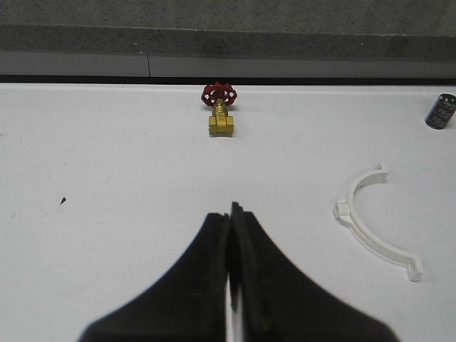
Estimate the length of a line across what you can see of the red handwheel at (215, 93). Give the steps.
Real size ~ 5.1 cm
Edges: (201, 95), (235, 92)
Apparent size = sqrt((235 - 201)**2 + (95 - 92)**2) = 34 px
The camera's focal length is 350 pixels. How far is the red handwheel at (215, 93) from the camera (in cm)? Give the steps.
Distance from the camera = focal length * real size / apparent size = 350 * 5.1 / 34 = 52.5 cm
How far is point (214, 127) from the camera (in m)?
0.484
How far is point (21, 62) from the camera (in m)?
0.538
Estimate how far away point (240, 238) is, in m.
0.101
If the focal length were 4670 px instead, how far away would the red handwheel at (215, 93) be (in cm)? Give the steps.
Distance from the camera = focal length * real size / apparent size = 4670 * 5.1 / 34 = 700.5 cm
